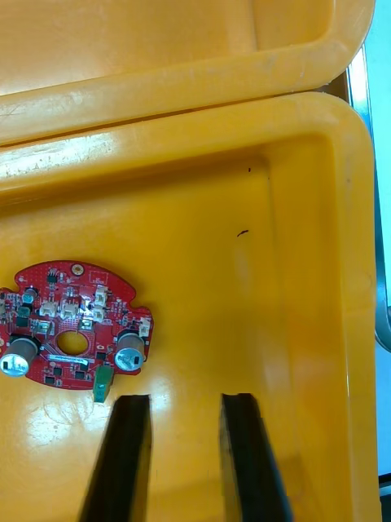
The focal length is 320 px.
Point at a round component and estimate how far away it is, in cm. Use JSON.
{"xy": [130, 351], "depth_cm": 18.0}
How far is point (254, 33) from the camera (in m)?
0.169
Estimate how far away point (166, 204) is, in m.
0.184
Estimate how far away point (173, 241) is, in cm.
19.0
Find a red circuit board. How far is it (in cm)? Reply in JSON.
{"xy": [98, 305], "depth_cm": 18.4}
